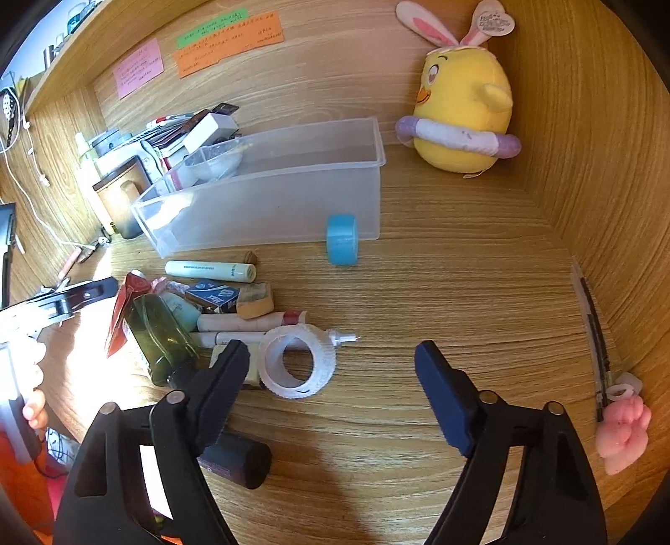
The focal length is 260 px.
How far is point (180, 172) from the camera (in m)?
0.28
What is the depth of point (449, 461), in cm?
9.5
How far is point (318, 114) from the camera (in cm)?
36.2
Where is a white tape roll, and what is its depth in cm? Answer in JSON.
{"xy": [296, 363], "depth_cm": 15.1}
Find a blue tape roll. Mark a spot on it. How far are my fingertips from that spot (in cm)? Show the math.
Where the fingertips would meet: at (332, 349), depth ≈ 12.9 cm
Blue tape roll: at (341, 239), depth ≈ 18.0 cm
Ahead = object depth − fingertip depth = 18.0 − 12.9 = 5.1 cm
Right of the fingertips ≈ 0.7 cm
Down from the fingertips ≈ -6.4 cm
Distance = √(ahead² + right² + down²) = √(5.1² + 0.7² + (-6.4)²) = 8.2 cm
